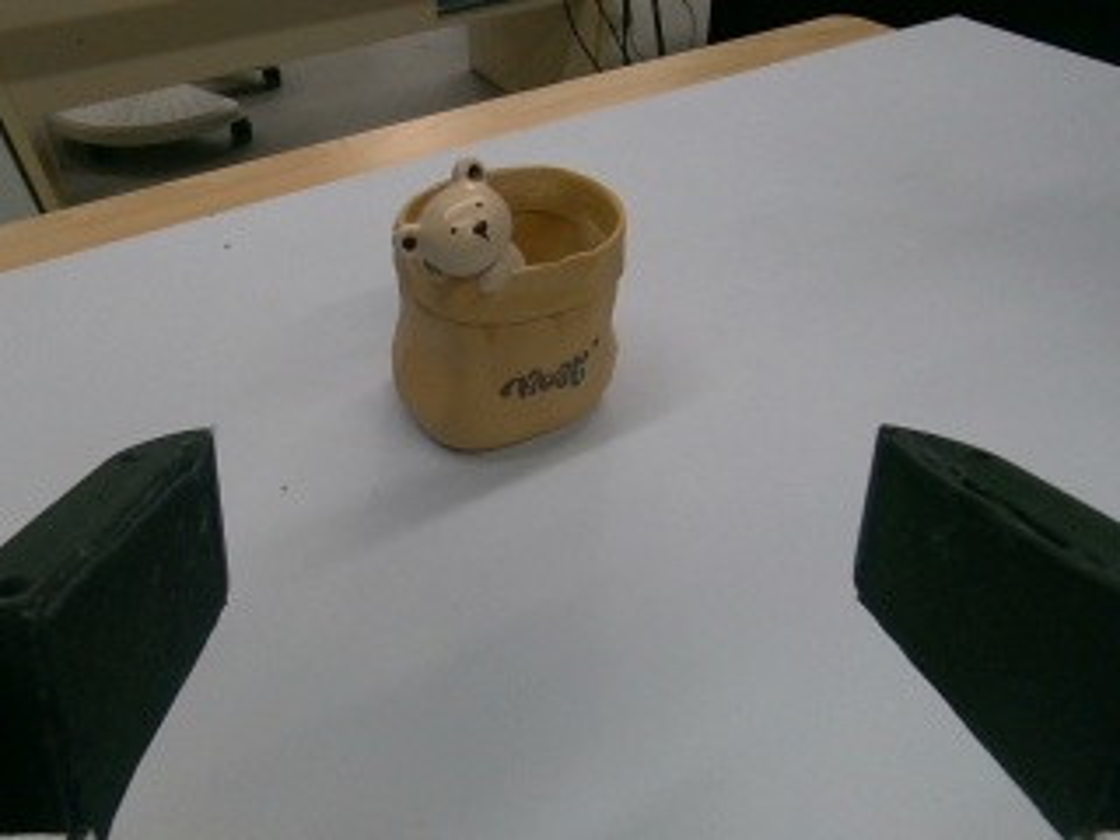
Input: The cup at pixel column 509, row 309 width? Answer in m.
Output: 0.072m
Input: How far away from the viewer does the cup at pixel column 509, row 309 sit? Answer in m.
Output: 0.238m
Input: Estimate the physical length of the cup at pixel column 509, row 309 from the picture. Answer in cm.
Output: 10.2cm
